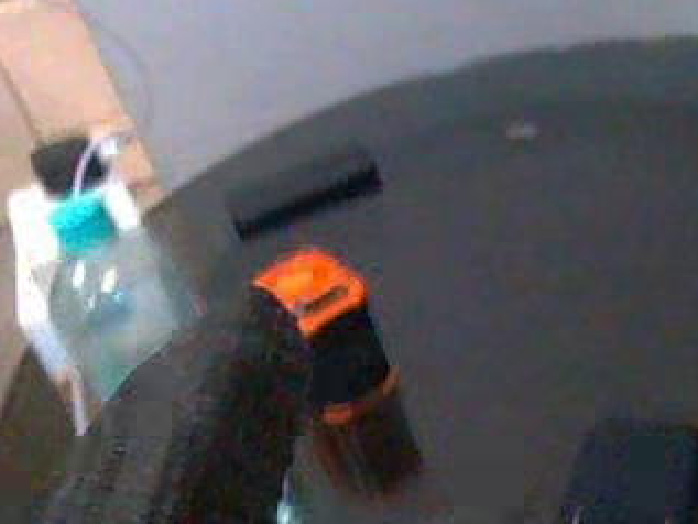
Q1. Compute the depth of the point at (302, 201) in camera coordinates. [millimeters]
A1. Its depth is about 824 mm.

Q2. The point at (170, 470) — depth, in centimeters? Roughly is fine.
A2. It's 7 cm away.

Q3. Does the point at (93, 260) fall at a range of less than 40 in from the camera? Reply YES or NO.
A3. YES

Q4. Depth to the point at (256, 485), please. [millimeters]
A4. Its depth is about 86 mm.

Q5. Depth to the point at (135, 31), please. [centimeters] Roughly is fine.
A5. Close to 107 cm.

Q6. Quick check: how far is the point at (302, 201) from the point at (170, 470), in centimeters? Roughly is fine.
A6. I get 75 cm.

